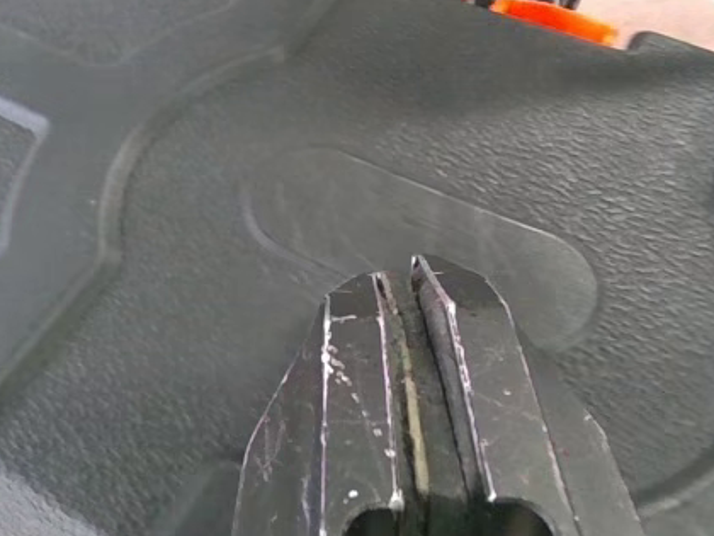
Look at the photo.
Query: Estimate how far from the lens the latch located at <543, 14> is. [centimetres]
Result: 15.1 centimetres
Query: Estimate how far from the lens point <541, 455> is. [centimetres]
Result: 6.2 centimetres
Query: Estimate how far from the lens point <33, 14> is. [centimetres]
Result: 16.2 centimetres
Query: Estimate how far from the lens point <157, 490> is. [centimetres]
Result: 9.6 centimetres
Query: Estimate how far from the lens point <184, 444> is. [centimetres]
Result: 9.9 centimetres
